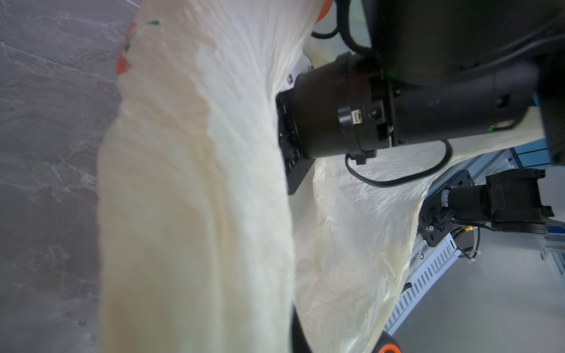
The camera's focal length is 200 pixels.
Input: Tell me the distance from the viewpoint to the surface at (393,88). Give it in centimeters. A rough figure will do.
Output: Maybe 10 centimeters.
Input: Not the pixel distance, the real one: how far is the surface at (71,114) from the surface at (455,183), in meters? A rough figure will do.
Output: About 0.64 meters, straight-line.
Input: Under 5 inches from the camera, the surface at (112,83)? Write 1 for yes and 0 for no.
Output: 0
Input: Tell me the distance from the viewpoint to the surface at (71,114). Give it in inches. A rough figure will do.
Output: Depth: 9 inches.
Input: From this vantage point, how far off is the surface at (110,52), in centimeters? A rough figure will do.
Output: 25 centimeters from the camera.
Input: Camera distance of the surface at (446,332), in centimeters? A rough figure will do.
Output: Maybe 35 centimeters.
